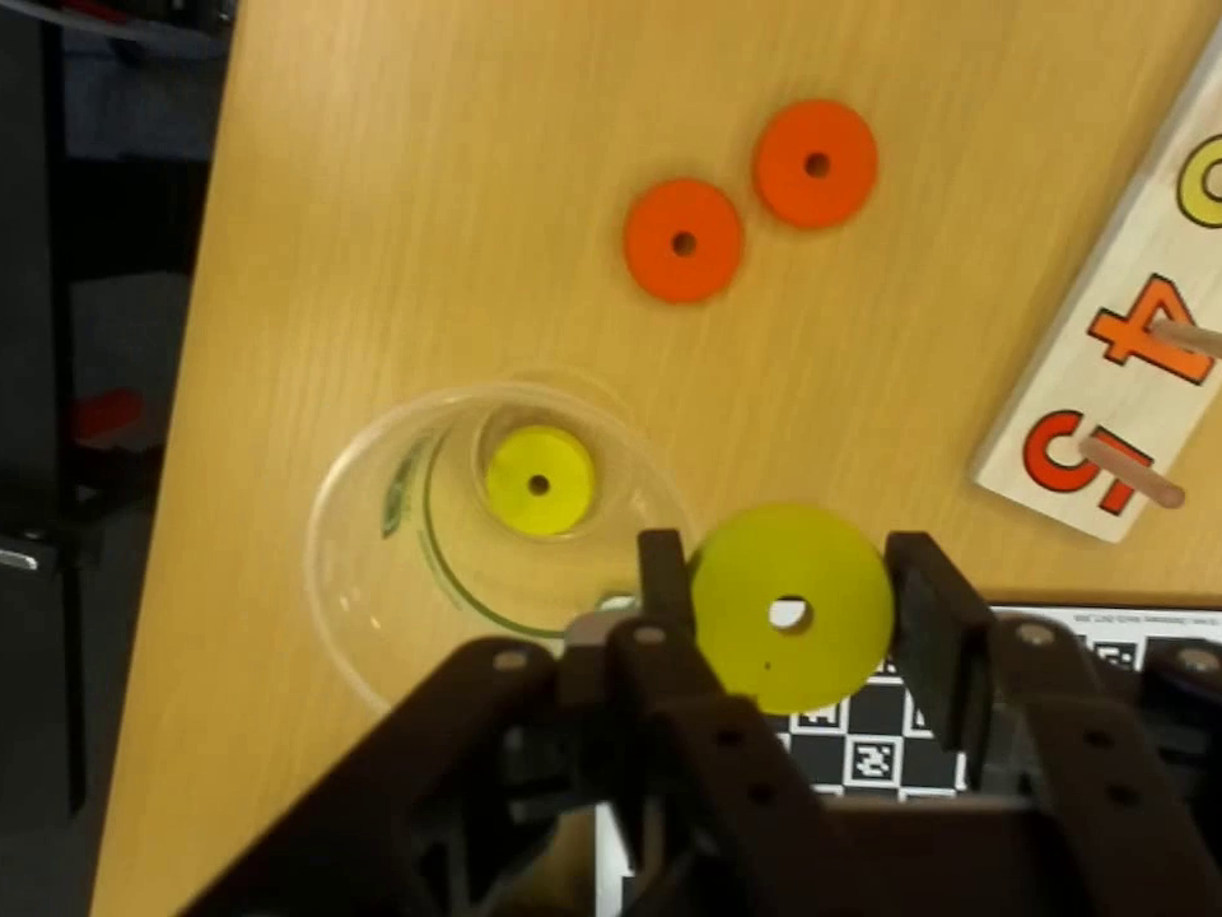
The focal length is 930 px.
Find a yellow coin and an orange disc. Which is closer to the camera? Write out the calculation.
Yellow coin: pixel (539, 475), depth ~ 30.9 cm
Orange disc: pixel (815, 148), depth ~ 27.9 cm
Comparison: 27.9 < 30.9
Closer: orange disc
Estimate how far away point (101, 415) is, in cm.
54.3
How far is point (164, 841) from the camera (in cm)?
37.1
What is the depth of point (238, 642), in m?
0.345
